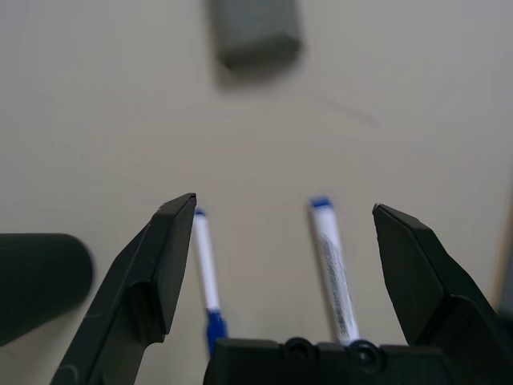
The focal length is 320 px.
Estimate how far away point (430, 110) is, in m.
0.237
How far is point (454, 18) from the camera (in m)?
0.242
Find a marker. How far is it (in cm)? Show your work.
Location: (330, 249)
Opposite edges: (323, 272), (344, 268)
Apparent span = √((344 - 323)² + (272 - 268)²) = 21 px
Physical span ≈ 1.6 cm
Distance = focal length × physical span / apparent span = 320 × 1.6 / 21 = 24.4 cm
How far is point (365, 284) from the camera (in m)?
0.228
